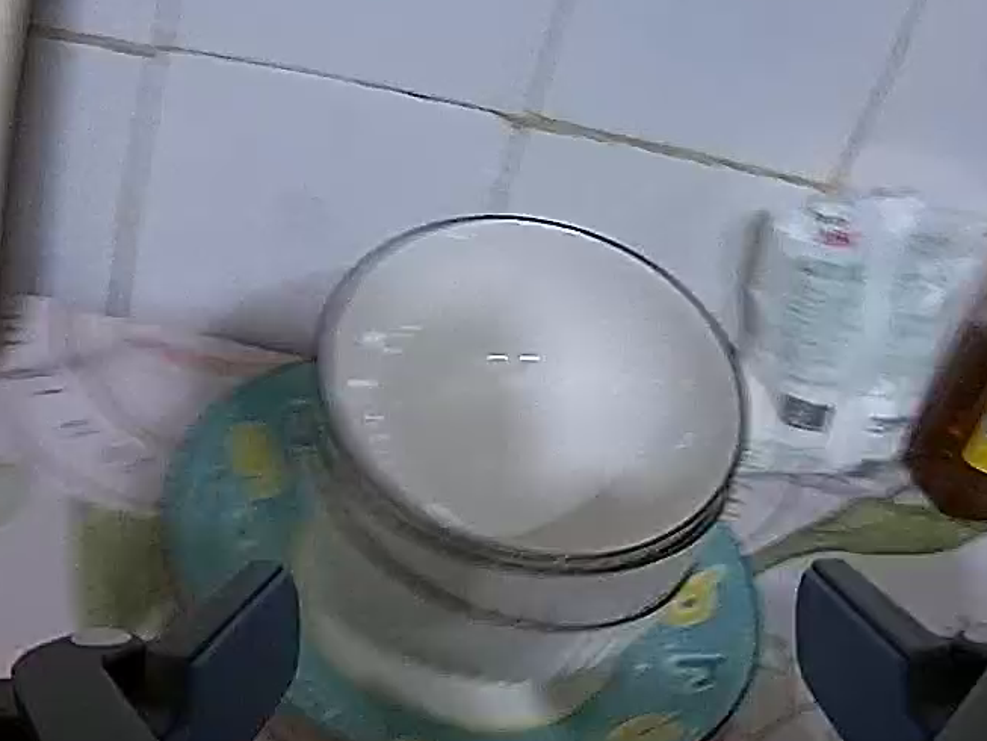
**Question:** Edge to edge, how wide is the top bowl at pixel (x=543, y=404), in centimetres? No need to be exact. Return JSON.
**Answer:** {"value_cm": 12}

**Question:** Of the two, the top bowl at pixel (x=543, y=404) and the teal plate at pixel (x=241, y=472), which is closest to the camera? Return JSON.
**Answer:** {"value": "top bowl"}

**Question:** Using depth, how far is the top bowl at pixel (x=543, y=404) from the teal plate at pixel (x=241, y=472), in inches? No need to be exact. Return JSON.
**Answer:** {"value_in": 5}

